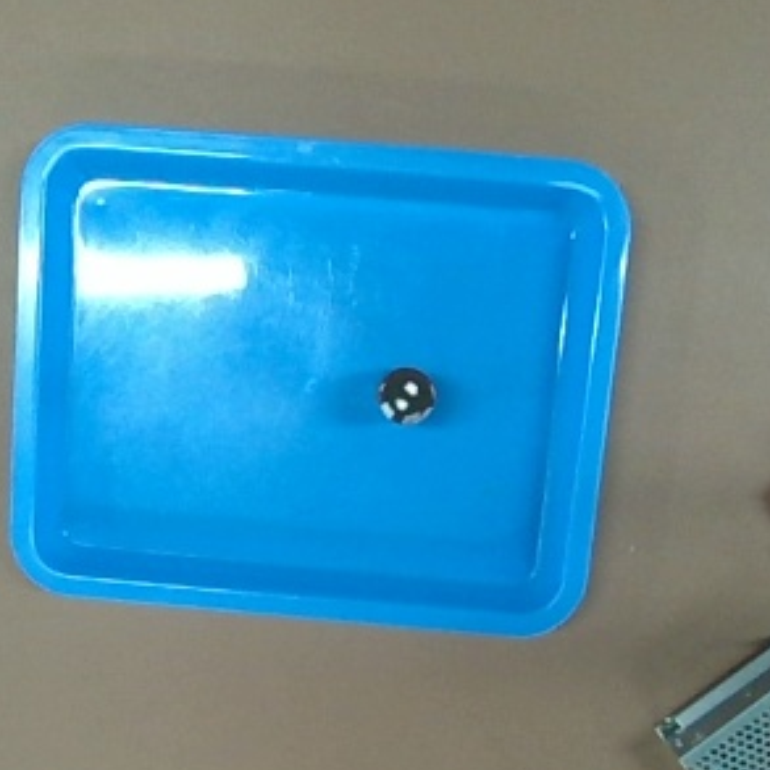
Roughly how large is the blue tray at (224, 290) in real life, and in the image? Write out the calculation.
Physical size ≈ 33.5 cm
Edges: (16, 352), (608, 403)
Size in the image = √((608 - 16)² + (403 - 352)²) = 594 px
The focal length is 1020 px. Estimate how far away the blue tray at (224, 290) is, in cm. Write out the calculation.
Depth = focal length · physical size / size in the image = 1020 · 33.5 / 594 = 57.5 cm
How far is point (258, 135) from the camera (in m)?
0.58
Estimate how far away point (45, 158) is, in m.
0.56
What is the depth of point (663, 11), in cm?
56.0
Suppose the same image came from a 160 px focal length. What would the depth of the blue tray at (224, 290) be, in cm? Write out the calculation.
Depth = focal length · physical size / size in the image = 160 · 33.5 / 594 = 9.0 cm
